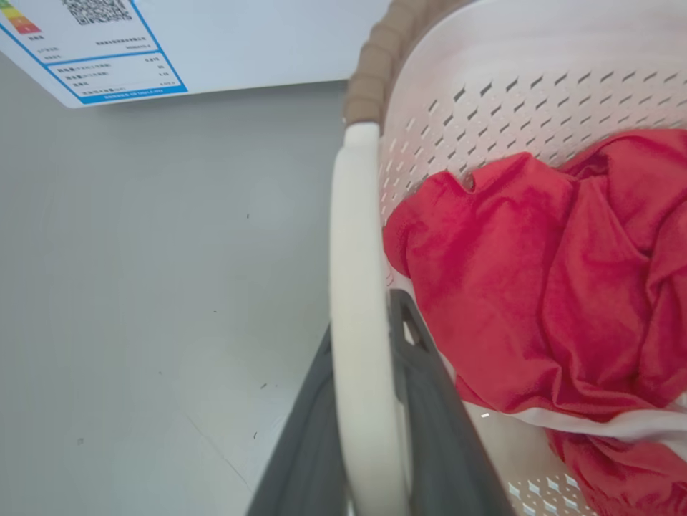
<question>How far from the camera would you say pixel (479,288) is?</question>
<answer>About 0.195 meters.</answer>
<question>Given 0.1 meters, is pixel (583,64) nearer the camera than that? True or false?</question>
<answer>false</answer>
